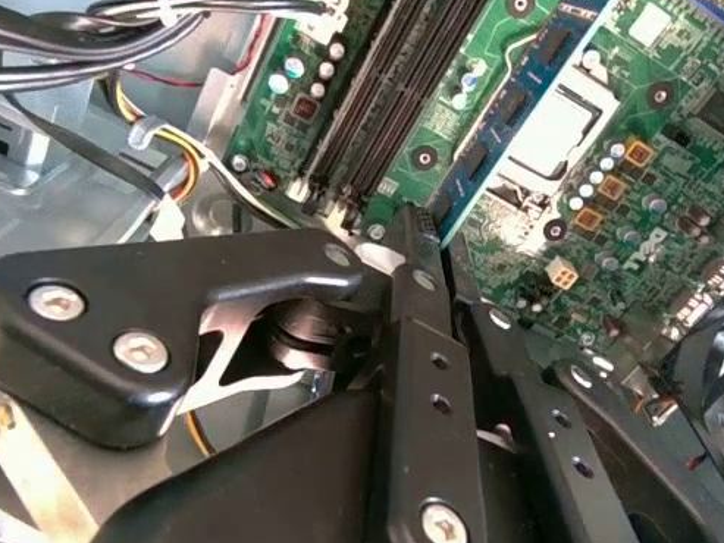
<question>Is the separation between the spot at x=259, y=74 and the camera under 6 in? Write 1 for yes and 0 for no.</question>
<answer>0</answer>
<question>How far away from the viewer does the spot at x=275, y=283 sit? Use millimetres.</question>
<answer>Roughly 102 mm from the viewpoint.</answer>
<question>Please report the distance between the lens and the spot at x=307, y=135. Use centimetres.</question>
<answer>Depth: 26.4 cm.</answer>
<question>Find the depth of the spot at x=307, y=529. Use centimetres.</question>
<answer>The spot at x=307, y=529 sits about 6.6 cm away.</answer>
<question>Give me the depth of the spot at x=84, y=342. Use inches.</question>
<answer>Its depth is about 2.8 in.</answer>
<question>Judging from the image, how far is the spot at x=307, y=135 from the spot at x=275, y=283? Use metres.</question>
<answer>Close to 0.174 m.</answer>
